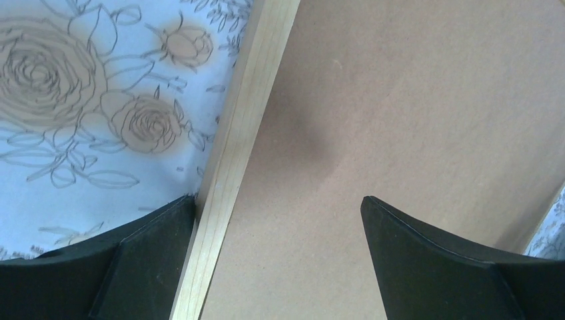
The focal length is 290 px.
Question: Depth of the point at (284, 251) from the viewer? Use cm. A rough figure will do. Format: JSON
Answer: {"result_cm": 18}

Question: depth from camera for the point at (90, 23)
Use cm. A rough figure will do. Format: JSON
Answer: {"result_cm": 11}

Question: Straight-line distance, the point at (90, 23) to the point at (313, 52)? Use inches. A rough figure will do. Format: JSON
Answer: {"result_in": 4}

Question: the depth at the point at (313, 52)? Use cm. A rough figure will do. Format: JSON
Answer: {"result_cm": 14}

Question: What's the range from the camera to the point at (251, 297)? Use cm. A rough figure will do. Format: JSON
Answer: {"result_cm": 19}

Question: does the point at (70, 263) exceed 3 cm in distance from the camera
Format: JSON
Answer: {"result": true}

